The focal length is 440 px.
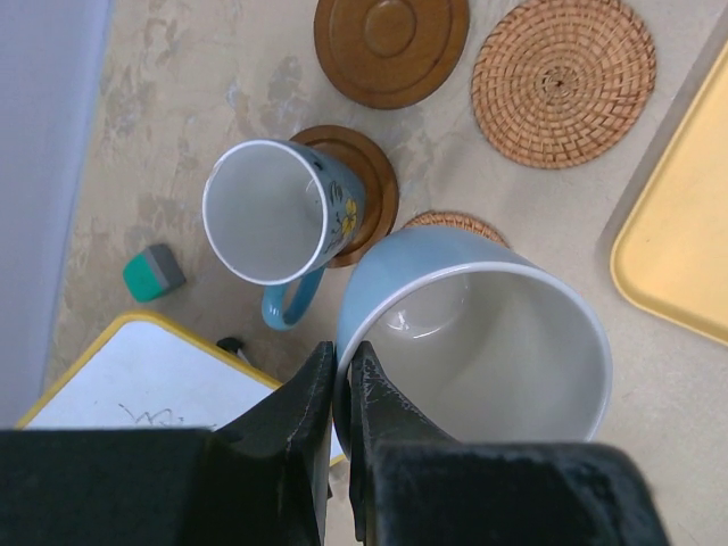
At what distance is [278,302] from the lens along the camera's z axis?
0.280 meters

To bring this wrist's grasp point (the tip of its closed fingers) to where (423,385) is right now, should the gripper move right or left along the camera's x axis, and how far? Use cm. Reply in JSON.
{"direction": "right", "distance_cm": 3.3}

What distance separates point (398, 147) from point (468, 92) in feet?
0.199

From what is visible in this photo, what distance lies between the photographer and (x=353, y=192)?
0.280m

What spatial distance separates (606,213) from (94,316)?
1.636ft

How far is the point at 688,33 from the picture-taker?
25.6 cm

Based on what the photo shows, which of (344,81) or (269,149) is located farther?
(344,81)

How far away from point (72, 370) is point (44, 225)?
10.20 inches

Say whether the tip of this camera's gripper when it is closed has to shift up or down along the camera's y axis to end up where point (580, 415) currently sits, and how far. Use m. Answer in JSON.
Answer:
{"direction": "down", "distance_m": 0.018}

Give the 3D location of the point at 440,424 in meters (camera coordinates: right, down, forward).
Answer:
(0.028, 0.059, 0.177)

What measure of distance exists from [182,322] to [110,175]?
6.24 inches

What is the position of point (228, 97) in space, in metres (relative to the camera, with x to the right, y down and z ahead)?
(-0.118, -0.149, 0.366)

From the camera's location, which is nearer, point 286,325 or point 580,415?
point 580,415

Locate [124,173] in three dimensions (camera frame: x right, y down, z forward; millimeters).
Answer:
(-235, -99, 420)

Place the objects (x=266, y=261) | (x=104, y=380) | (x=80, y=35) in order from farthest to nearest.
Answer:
(x=80, y=35) → (x=104, y=380) → (x=266, y=261)

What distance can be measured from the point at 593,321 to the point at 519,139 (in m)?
0.203

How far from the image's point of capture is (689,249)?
276 mm

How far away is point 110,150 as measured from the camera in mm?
420

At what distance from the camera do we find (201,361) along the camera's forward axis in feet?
0.961

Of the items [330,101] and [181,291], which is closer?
[330,101]

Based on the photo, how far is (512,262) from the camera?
0.119 m

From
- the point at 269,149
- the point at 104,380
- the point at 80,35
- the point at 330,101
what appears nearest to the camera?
the point at 269,149

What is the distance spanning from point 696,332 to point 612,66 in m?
0.179

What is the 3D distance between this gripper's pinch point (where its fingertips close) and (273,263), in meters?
0.144

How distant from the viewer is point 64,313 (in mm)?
493

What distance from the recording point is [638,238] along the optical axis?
0.284 m

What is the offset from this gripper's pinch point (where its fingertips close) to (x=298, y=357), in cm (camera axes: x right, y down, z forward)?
(-5.6, 4.7, 24.8)
